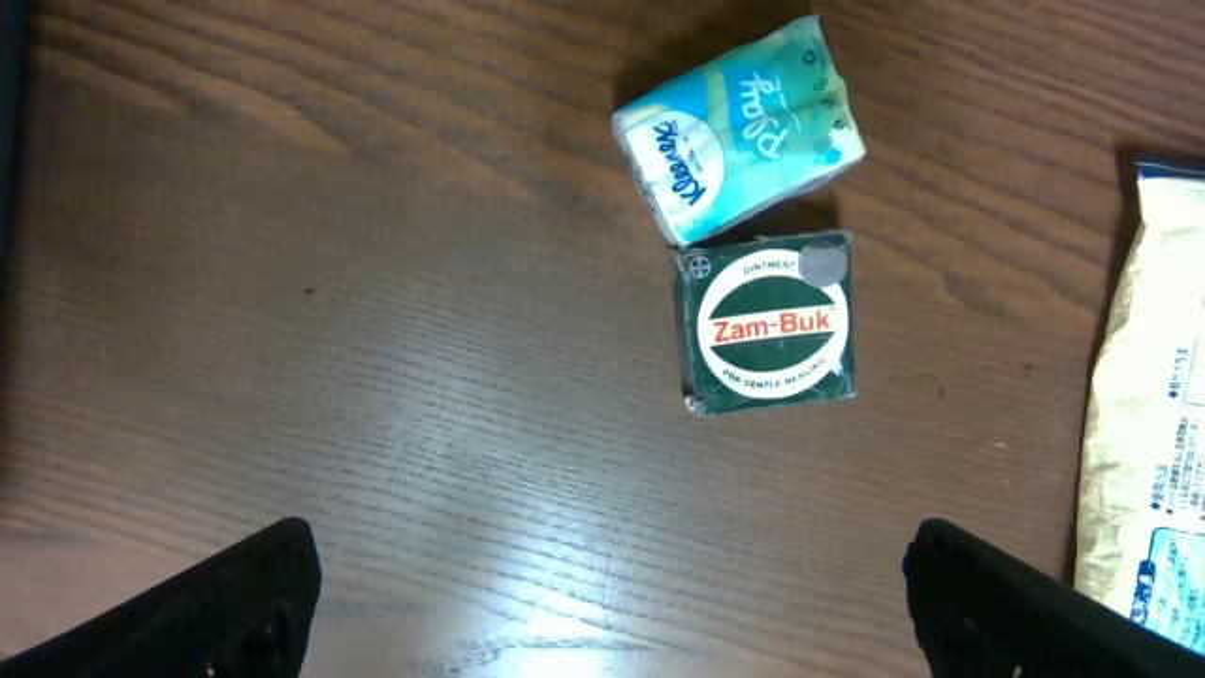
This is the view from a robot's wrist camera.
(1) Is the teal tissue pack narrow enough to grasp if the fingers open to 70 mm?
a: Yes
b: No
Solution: a: Yes
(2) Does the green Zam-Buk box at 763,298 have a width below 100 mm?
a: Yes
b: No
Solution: a: Yes
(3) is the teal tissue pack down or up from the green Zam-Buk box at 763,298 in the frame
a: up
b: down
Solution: a: up
